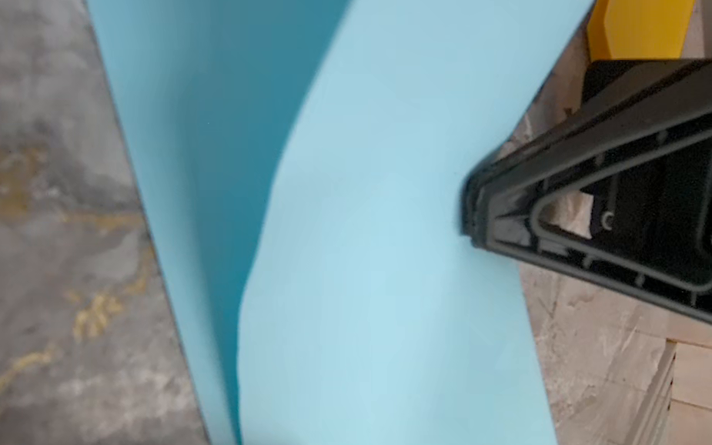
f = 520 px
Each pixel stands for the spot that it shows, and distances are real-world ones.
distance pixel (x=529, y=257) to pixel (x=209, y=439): 8.7 cm
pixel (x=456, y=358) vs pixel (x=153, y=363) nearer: pixel (x=153, y=363)
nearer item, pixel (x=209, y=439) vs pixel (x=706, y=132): pixel (x=209, y=439)
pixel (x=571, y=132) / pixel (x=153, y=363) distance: 11.1 cm
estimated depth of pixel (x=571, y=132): 13.3 cm
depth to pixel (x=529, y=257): 13.1 cm
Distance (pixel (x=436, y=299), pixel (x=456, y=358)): 2.0 cm
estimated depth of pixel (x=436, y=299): 12.2 cm
